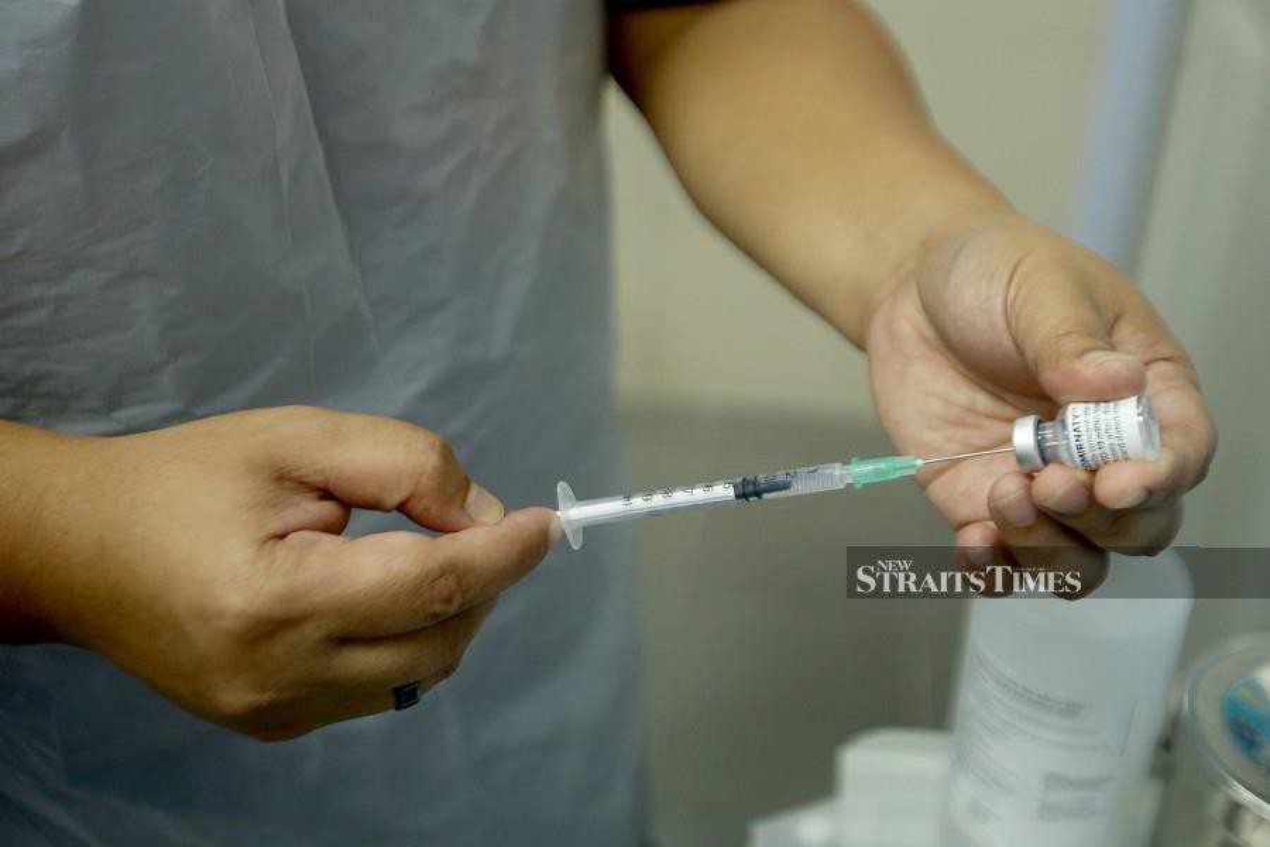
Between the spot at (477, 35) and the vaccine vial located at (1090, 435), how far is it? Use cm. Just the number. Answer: 18.1
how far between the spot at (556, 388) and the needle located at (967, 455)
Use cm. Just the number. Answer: 12.4
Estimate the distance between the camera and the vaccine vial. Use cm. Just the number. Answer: 40.1
